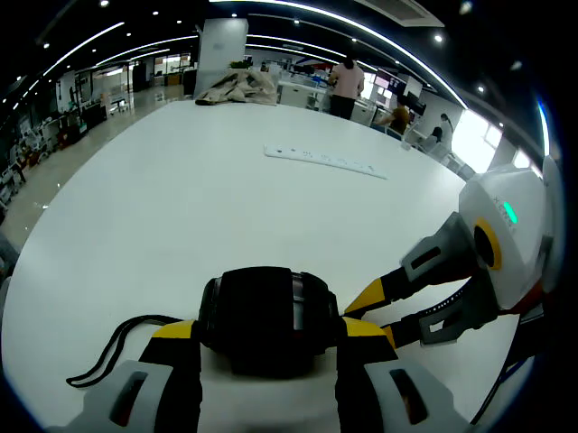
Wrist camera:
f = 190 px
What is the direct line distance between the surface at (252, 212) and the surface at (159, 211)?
12.3cm

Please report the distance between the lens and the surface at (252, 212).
24.0cm

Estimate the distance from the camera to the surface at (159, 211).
21.4cm

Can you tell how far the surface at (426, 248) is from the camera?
11.5cm

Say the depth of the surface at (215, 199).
24.5cm

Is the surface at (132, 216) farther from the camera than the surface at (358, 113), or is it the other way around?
The surface at (358, 113)

